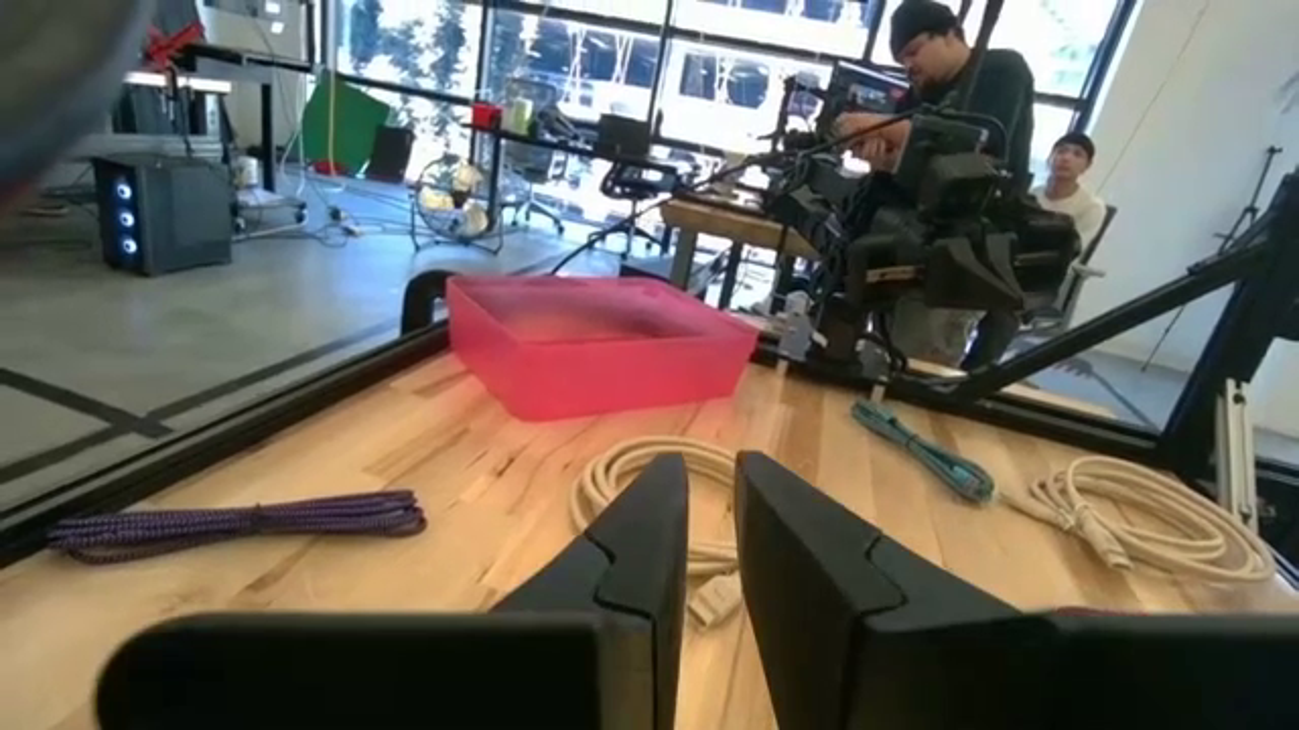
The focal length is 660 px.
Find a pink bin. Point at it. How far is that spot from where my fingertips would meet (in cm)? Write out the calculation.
Where the fingertips would meet: pixel (714, 487), depth ≈ 11.0 cm
Pink bin: pixel (579, 345), depth ≈ 49.8 cm
Ahead = object depth - fingertip depth = 49.8 - 11.0 = 38.8 cm
Right of the fingertips ≈ -6.6 cm
Down from the fingertips ≈ -3.9 cm
Distance = sqrt(ahead^2 + right^2 + down^2) = sqrt(38.8^2 + (-6.6)^2 + (-3.9)^2) = 39.6 cm
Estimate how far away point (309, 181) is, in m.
5.00
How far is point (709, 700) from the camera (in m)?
0.30
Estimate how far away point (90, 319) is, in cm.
252.6
